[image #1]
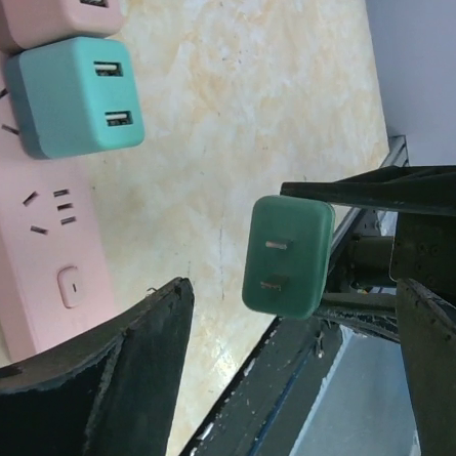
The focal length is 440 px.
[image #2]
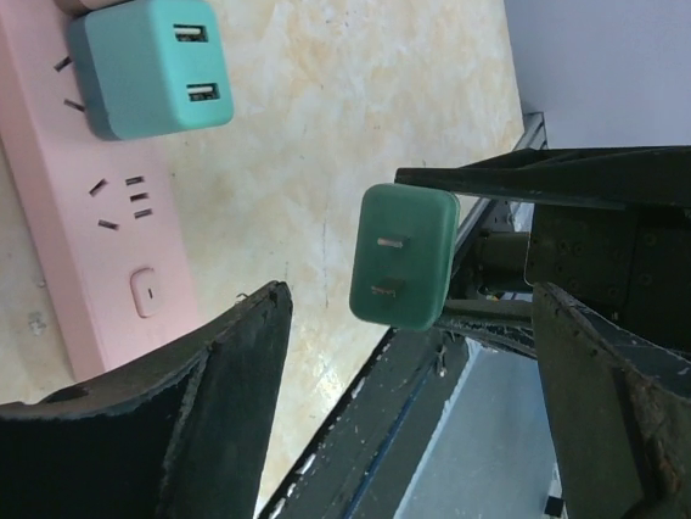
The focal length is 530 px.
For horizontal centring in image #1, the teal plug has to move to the right.
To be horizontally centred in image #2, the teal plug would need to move right.
